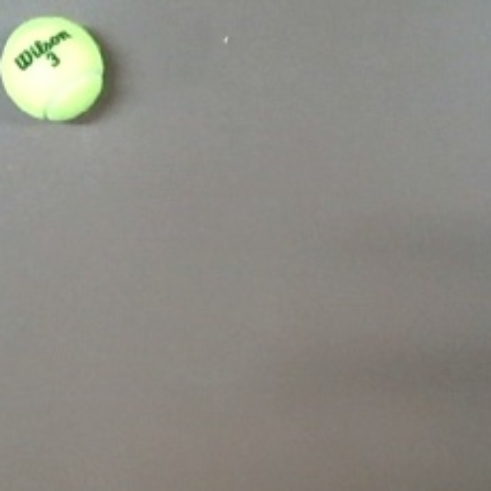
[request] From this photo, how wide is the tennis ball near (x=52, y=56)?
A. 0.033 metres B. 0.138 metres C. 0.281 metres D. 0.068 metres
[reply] D
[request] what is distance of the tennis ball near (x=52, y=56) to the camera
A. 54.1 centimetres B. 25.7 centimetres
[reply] A
